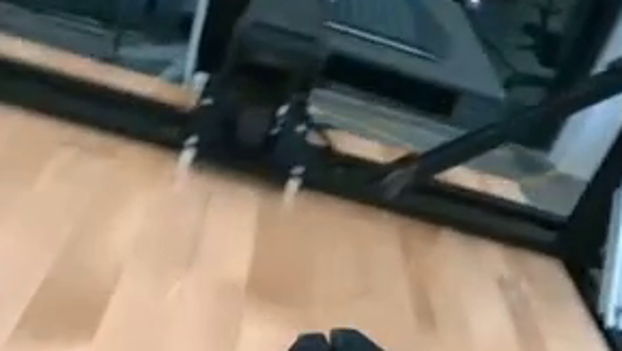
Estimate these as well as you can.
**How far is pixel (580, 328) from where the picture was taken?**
~25.2 inches

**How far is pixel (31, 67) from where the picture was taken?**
~28.8 inches

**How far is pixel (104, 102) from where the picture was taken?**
~27.9 inches

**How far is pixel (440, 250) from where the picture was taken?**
~27.0 inches

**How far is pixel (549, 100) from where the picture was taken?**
~26.6 inches

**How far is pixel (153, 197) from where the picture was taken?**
~23.7 inches

